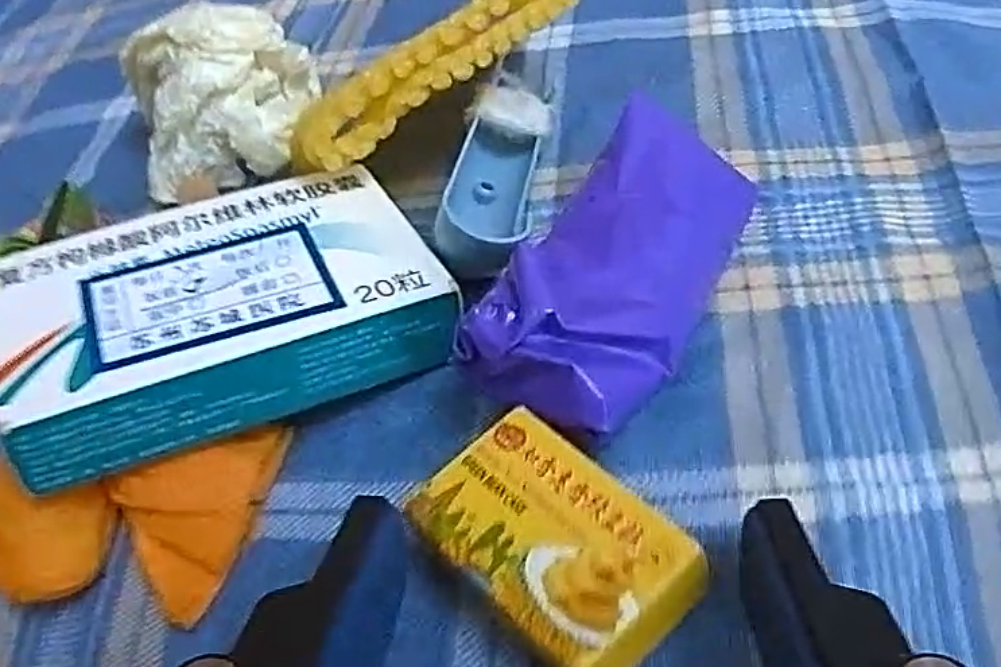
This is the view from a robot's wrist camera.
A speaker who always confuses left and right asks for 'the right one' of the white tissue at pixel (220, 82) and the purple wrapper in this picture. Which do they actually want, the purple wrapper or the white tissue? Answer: the white tissue
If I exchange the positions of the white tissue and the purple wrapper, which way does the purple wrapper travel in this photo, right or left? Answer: left
